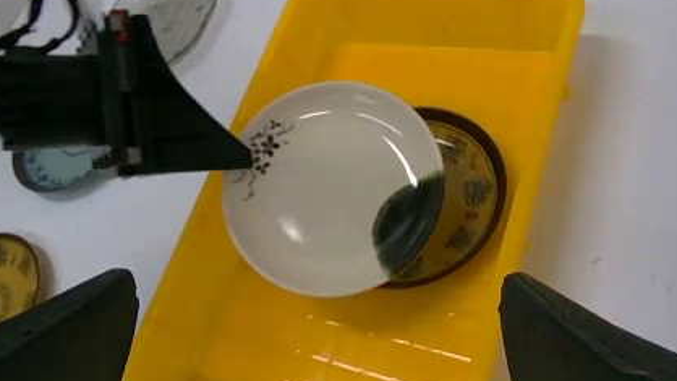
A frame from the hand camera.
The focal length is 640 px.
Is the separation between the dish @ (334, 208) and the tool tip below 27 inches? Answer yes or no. yes
